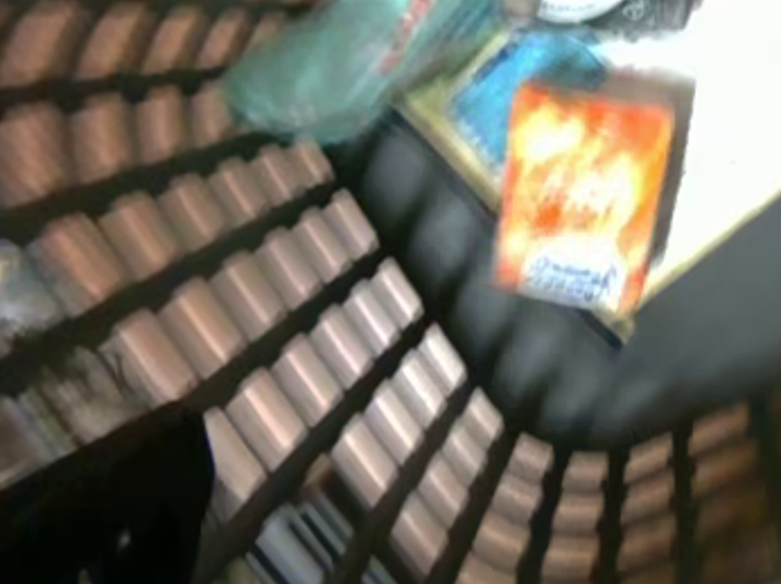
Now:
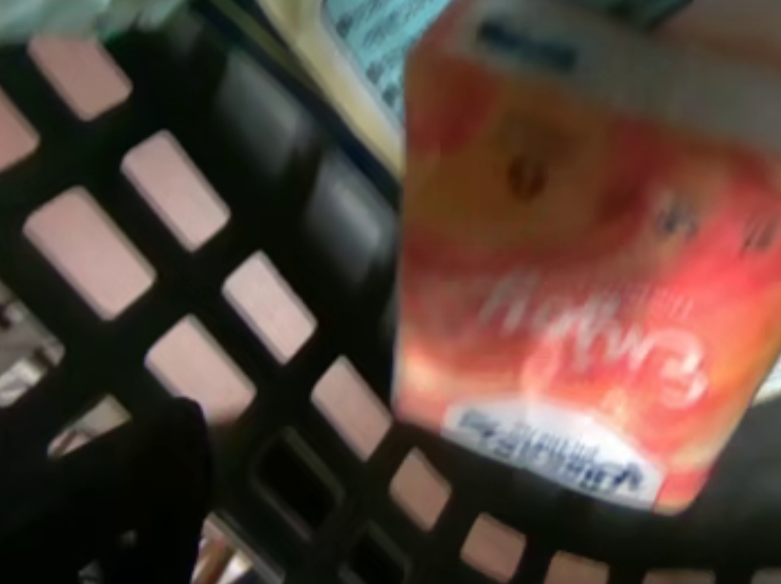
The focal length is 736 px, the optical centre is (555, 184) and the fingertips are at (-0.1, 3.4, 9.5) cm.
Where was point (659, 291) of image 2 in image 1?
[607, 170]
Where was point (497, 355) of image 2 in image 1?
[548, 216]
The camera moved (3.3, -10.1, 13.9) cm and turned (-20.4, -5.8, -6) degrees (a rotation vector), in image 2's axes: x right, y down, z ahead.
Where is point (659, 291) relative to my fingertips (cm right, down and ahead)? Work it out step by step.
In image 1: (607, 170)
Lens distortion: small
With the camera's turn undone = (607, 170) rotated by (20.4, 5.8, 6) degrees = (706, -97)
Parallax in y = -97 − 291 = -388 px
Pixels from centre = -97 − 184 = -281 px
Depth = (focal length × move down − pixels from centre × move ahead) / parallax = (736 × (-10.1) − (-281) × 13.9) / (-388) = (-7433.6 − (-3905.9)) / (-388) = -3527.7 / (-388) = 9.1 cm
Right of the camera = (x − centre x) × depth / focal length = (659 − 555) × 9.1 / 736 = 1.3 cm
Down from the camera = (y − centre y) × depth / focal length = (291 − 184) × 9.1 / 736 = 1.3 cm
From the fingertips = (right, down, depth) − fingertips = (1.3, 1.3, 9.1) − (-0.1, 3.4, 9.5) = (1.4, -2.1, -0.4) cm
Between the fingers? no
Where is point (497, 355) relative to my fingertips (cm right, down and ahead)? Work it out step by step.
In image 1: (548, 216)
Lens distortion: small
With the camera's turn undone = (548, 216) rotated by (20.4, 5.8, 6) degrees = (636, -51)
Parallax in y = -51 − 355 = -406 px
Pixels from centre = -51 − 184 = -235 px
Depth = (focal length × move down − pixels from centre × move ahead) / parallax = (736 × (-10.1) − (-235) × 13.9) / (-406) = (-7433.6 − (-3266.5)) / (-406) = -4167.1 / (-406) = 10.3 cm
Right of the camera = (x − centre x) × depth / focal length = (497 − 555) × 10.3 / 736 = -0.8 cm
Down from the camera = (y − centre y) × depth / focal length = (355 − 184) × 10.3 / 736 = 2.4 cm
From the fingertips = (right, down, depth) − fingertips = (-0.8, 2.4, 10.3) − (-0.1, 3.4, 9.5) = (-0.7, -1.0, 0.8) cm
Between the fingers? maybe
